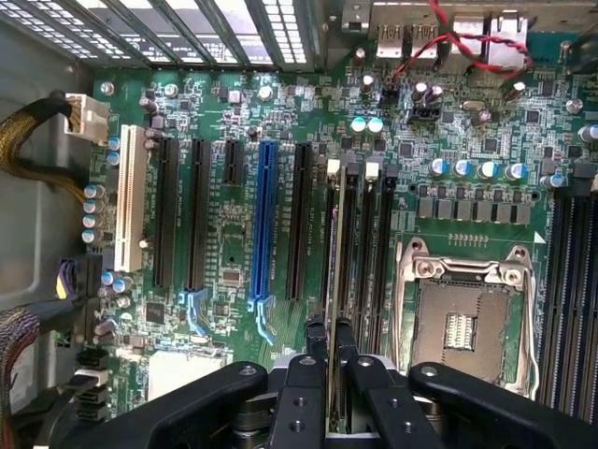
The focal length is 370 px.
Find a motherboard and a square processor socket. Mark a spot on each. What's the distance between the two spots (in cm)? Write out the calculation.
Motherboard: pixel (229, 238), depth ≈ 22.3 cm
Square processor socket: pixel (467, 318), depth ≈ 20.7 cm
Offset across the image ≈ 14.5 cm
Depth offset = 22.3 − 20.7 = 1.6 cm
Distance = √(offset across the image² + depth offset²) = √(14.5² + 1.6²) = 14.6 cm
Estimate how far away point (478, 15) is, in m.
0.17
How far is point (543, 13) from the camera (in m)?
0.17
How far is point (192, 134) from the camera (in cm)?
22.3
